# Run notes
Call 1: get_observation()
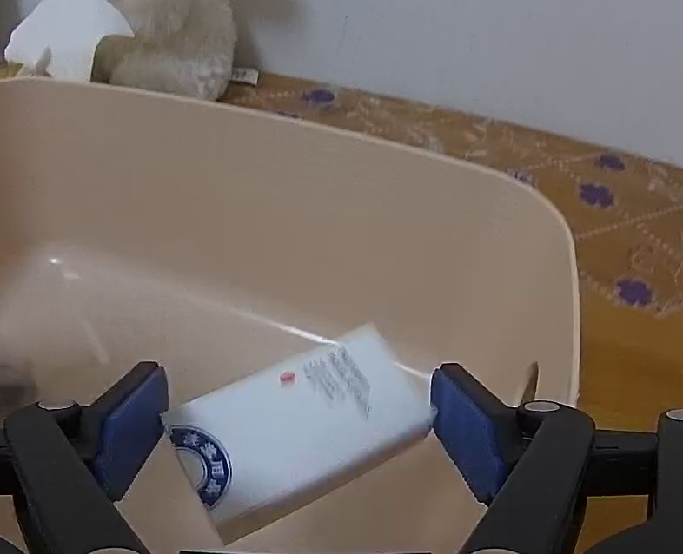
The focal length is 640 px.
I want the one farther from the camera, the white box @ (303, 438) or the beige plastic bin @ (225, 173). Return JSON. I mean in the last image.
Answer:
{"value": "beige plastic bin"}
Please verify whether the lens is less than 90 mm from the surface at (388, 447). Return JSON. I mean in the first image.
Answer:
{"value": false}
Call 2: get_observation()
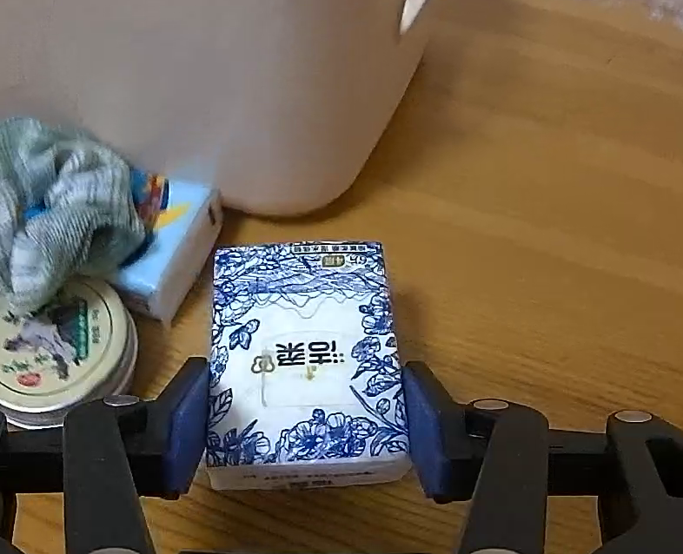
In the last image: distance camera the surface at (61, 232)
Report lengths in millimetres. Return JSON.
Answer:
{"value_mm": 176}
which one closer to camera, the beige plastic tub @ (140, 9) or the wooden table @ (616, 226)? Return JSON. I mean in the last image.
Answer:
{"value": "beige plastic tub"}
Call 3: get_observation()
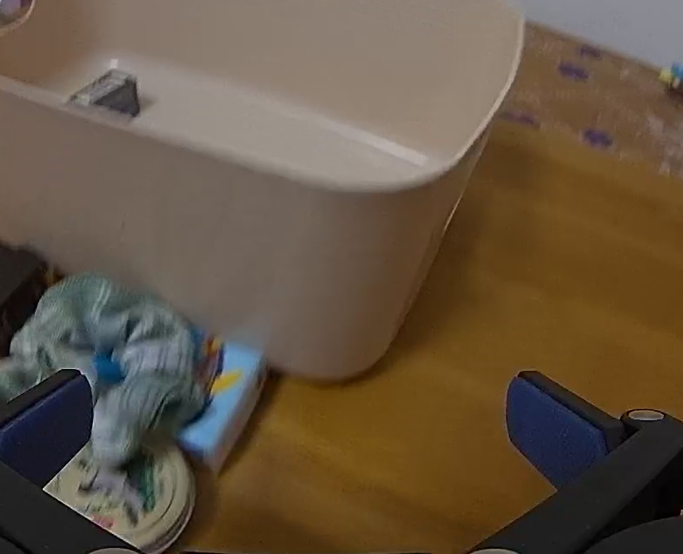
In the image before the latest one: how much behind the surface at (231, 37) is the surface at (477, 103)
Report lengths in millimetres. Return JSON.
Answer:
{"value_mm": 131}
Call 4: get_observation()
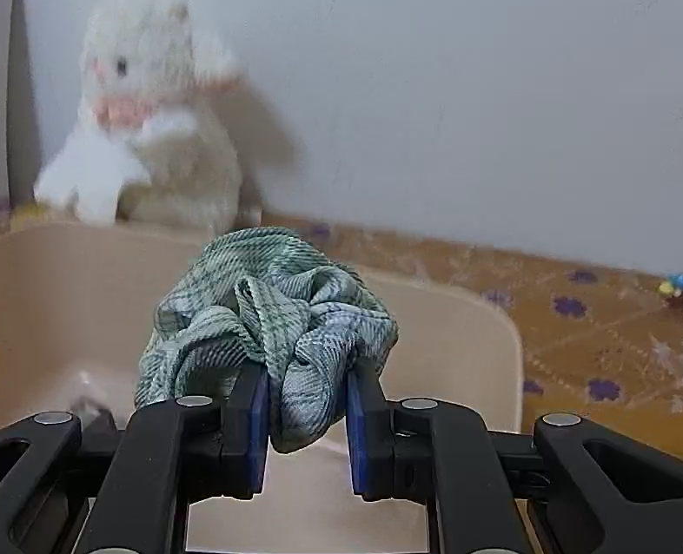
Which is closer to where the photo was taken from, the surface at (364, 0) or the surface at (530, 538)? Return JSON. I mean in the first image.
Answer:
{"value": "surface at (530, 538)"}
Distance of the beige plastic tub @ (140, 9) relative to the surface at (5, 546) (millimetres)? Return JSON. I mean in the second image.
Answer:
{"value_mm": 154}
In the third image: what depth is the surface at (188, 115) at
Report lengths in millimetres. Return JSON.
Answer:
{"value_mm": 395}
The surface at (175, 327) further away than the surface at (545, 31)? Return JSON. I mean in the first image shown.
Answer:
{"value": false}
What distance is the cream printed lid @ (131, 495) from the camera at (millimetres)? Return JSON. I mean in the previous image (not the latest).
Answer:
{"value_mm": 210}
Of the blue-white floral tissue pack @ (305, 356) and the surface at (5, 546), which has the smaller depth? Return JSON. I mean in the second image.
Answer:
{"value": "surface at (5, 546)"}
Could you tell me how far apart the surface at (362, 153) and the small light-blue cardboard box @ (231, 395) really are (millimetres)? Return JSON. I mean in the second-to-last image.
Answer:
{"value_mm": 195}
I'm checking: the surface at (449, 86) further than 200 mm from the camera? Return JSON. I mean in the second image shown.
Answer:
{"value": true}
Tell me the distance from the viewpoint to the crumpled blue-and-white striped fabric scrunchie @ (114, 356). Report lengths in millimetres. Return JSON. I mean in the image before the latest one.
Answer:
{"value_mm": 227}
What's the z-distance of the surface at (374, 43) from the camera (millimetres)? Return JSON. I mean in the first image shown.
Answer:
{"value_mm": 529}
